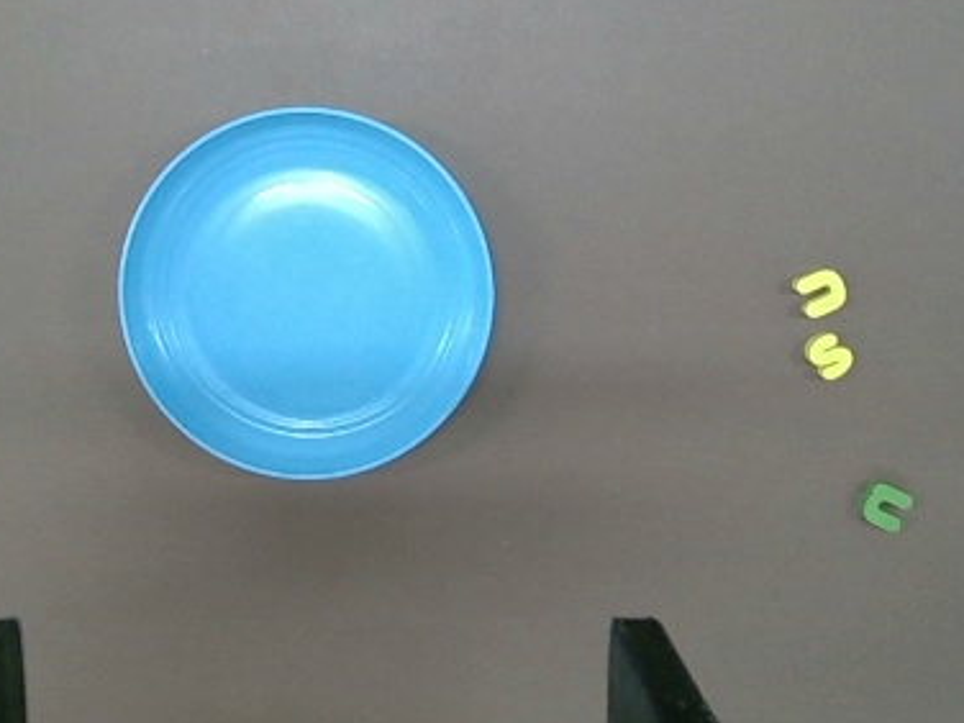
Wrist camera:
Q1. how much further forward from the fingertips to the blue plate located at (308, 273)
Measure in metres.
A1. 0.381 metres more.

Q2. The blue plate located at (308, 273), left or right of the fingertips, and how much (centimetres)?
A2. Should be 3.0 centimetres left.

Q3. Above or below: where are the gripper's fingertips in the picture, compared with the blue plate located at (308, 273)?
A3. The gripper's fingertips appear below the blue plate located at (308, 273) in the picture.

